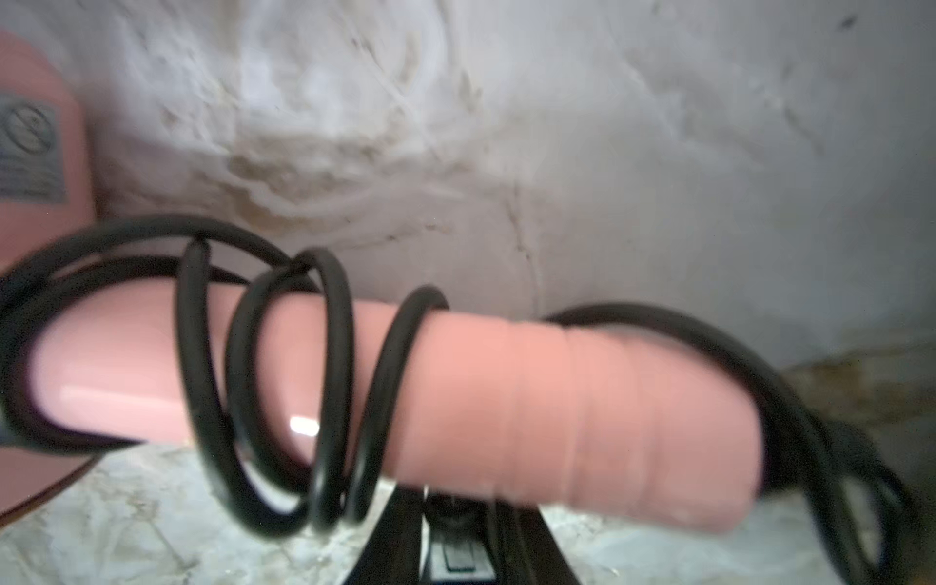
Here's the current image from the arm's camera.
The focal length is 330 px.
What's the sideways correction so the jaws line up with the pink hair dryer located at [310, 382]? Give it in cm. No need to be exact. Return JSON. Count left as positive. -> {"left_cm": 3}
